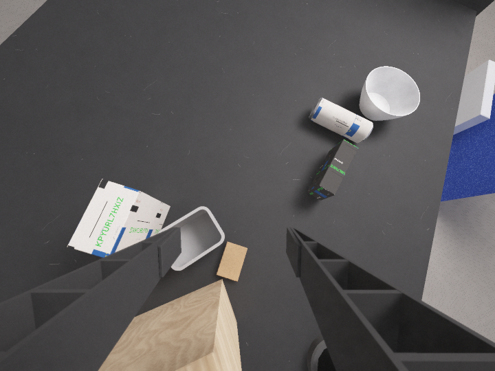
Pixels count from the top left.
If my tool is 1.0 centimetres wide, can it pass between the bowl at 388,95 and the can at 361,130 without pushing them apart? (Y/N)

Y.

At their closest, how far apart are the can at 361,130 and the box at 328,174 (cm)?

4.1

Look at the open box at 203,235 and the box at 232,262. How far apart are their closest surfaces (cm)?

0.7

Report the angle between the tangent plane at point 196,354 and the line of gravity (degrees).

0

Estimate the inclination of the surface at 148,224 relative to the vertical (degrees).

0

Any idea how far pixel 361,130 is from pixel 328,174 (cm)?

14.4

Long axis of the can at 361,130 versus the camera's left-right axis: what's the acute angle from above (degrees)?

26

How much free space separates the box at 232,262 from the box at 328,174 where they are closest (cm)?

17.8

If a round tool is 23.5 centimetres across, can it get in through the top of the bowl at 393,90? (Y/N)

N.

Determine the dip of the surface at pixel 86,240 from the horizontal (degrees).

0

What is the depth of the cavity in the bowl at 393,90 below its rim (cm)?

5.8

